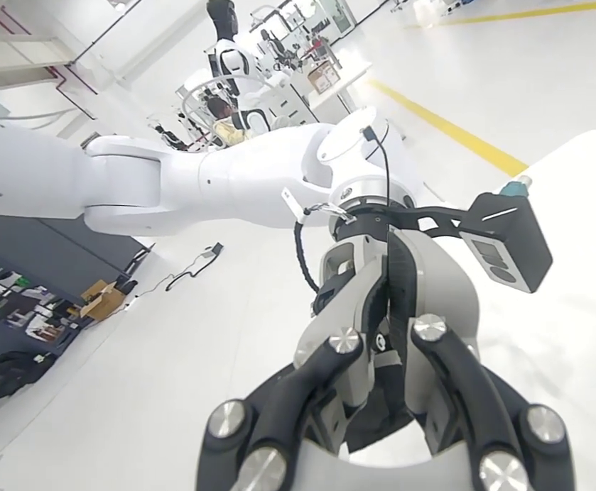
If I'm looking through this camera, how far away is the spot at pixel 246,25?
A: 2.78m B: 5.83m
Answer: B
Find the depth of the spot at pixel 480,167.
A: 1.58m B: 3.15m
Answer: A
Distance from camera: which is greater, the spot at pixel 48,172 or the spot at pixel 347,335?
A: the spot at pixel 48,172 B: the spot at pixel 347,335
Answer: A
